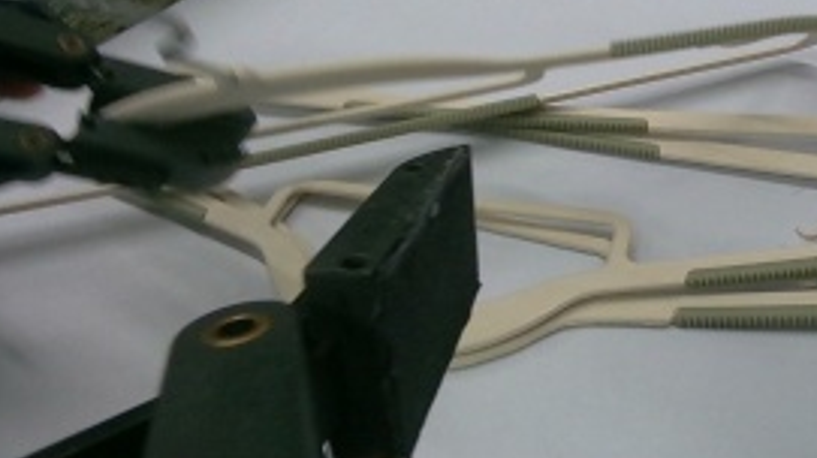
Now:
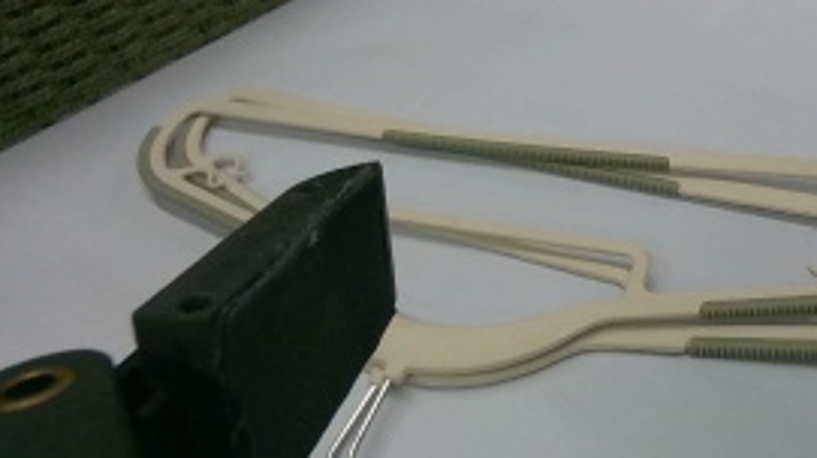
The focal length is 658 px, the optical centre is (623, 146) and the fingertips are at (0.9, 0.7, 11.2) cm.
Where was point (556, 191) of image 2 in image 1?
[530, 159]
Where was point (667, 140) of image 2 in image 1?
[646, 100]
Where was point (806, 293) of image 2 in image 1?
[795, 257]
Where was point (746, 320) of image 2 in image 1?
[733, 288]
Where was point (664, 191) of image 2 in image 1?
[644, 155]
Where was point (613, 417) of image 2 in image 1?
[599, 395]
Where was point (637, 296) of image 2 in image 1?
[620, 267]
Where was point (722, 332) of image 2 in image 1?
[709, 302]
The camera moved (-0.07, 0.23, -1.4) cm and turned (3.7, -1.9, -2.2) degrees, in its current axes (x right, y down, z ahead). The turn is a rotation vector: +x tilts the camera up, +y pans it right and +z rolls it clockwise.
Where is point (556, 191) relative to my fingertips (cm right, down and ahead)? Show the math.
In image 1: (530, 159)
Lens distortion: small
Corrected for the turn = (530, 159) rotated by (-3.7, 1.9, 2.2) degrees = (551, 198)
Parallax in y = 198 - 191 = 7 px, too small to triangulate
Estimated depth ~ 30.2 cm
Right of the camera = (x - centre x) * depth / focal length = (556 - 623) * 30.2 / 658 = -3.1 cm
Down from the camera = (y - centre y) * depth / focal length = (191 - 146) * 30.2 / 658 = 2.1 cm
From the fingertips = (right, down, depth) - fingertips = (-3.1, 2.1, 30.2) - (0.9, 0.7, 11.2) = (-4.0, 1.4, 19.0) cm
Between the fingers? no
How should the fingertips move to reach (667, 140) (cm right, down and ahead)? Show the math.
In image 1: (646, 100)
Lens distortion: small
Corrected for the turn = (646, 100) rotated by (-3.7, 1.9, 2.2) degrees = (669, 144)
Parallax in y = 144 - 140 = 4 px, too small to triangulate
Estimated depth ~ 32.1 cm
Right of the camera = (x - centre x) * depth / focal length = (667 - 623) * 32.1 / 658 = 2.1 cm
Down from the camera = (y - centre y) * depth / focal length = (140 - 146) * 32.1 / 658 = -0.3 cm
From the fingertips = (right, down, depth) - fingertips = (2.1, -0.3, 32.1) - (0.9, 0.7, 11.2) = (1.2, -1.0, 20.9) cm
Between the fingers? no
